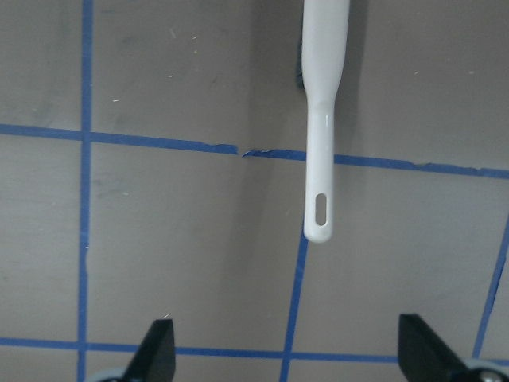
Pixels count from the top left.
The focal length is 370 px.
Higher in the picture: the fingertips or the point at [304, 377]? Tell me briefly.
In the picture, the fingertips appear higher than the point at [304, 377].
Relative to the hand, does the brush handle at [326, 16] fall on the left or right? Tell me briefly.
Going by the photo, right.
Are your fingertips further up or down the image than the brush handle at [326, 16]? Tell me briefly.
In the image, the fingertips appear further down.
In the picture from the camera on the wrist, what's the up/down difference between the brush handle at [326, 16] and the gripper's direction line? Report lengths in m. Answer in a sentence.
The brush handle at [326, 16] is 0.191 meters up.
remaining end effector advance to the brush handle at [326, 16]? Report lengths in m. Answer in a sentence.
That'd be 0.176 meters.
